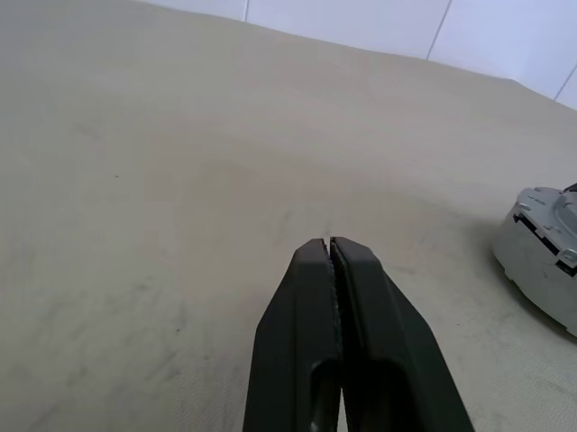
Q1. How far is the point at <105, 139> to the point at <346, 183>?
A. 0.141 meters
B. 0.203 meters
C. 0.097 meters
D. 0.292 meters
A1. A

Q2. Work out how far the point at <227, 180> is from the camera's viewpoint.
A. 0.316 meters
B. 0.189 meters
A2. B

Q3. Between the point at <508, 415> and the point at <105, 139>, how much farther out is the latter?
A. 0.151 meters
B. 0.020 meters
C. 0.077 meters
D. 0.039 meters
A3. C

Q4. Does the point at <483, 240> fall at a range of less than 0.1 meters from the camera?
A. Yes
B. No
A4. B

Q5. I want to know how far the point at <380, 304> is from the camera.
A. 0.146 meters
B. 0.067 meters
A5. B

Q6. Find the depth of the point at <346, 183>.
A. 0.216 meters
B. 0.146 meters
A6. A

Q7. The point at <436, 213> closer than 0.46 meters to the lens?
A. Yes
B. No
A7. A

